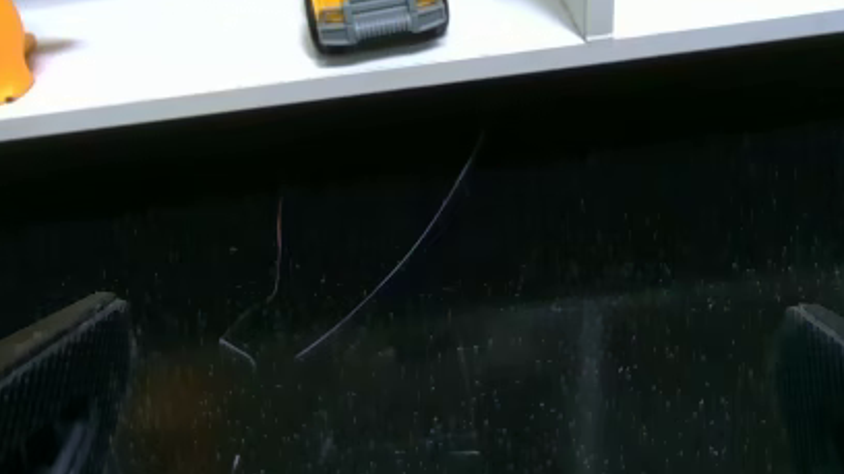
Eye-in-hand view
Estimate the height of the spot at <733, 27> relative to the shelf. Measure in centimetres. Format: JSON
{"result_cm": 0.0}
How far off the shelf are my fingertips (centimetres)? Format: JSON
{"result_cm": 6.2}
